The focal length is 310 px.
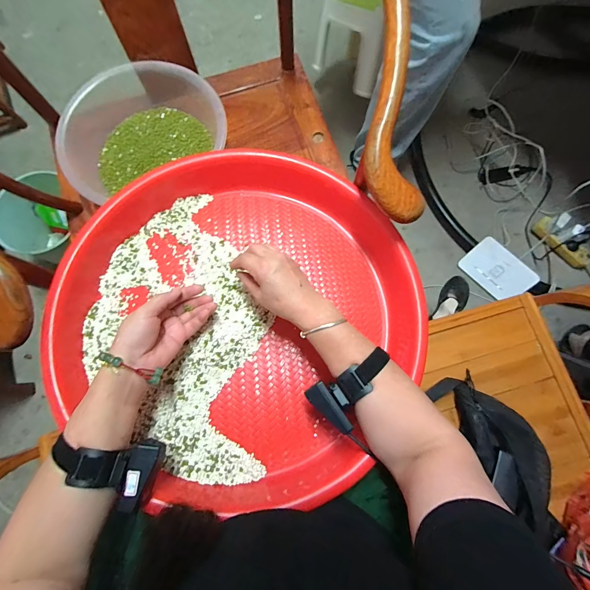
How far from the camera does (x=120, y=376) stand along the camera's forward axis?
1.181 feet

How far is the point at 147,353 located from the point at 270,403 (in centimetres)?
18.7

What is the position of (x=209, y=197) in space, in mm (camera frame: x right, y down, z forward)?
(-152, -173, 550)

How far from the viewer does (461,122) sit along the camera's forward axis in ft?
3.65

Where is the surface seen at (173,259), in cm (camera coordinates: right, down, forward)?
(-20.0, -5.9, 51.2)

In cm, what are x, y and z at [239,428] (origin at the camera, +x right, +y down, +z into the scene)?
(-8.0, 19.1, 44.8)

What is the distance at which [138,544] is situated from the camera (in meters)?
0.34

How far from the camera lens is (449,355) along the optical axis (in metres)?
0.60

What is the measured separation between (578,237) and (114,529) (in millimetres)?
1310

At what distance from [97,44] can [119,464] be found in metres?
1.45

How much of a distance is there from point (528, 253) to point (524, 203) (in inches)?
6.71

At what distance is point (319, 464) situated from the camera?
1.461ft

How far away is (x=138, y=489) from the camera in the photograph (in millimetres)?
340

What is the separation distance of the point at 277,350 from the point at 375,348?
0.16 m

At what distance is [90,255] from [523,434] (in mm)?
766

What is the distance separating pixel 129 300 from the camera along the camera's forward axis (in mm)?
495

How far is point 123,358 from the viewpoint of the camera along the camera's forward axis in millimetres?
360

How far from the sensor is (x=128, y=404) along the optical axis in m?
0.36

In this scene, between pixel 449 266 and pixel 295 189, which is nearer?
pixel 295 189

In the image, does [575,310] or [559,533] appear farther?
[575,310]

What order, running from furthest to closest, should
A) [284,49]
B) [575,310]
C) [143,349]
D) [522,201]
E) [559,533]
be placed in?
[522,201] → [575,310] → [284,49] → [559,533] → [143,349]

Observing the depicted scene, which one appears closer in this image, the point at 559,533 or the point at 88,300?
the point at 88,300

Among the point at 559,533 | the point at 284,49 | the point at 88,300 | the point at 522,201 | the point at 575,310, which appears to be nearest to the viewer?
the point at 88,300
